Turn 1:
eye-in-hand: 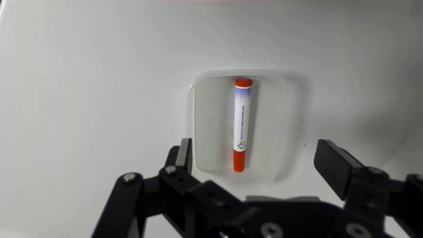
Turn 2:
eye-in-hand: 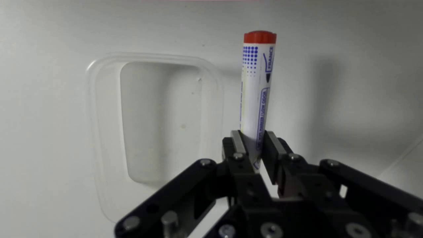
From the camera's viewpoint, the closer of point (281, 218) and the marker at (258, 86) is point (281, 218).
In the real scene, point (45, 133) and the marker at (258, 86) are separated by 223 millimeters, point to point.
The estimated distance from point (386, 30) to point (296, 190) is 245 millimeters.
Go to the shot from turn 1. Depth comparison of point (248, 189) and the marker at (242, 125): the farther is point (248, 189).
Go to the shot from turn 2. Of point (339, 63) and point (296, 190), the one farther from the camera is point (339, 63).
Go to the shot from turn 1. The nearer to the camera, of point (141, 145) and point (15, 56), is point (15, 56).
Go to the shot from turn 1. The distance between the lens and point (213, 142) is 327 millimeters.
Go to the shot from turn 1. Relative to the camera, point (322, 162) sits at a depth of 159 millimeters.
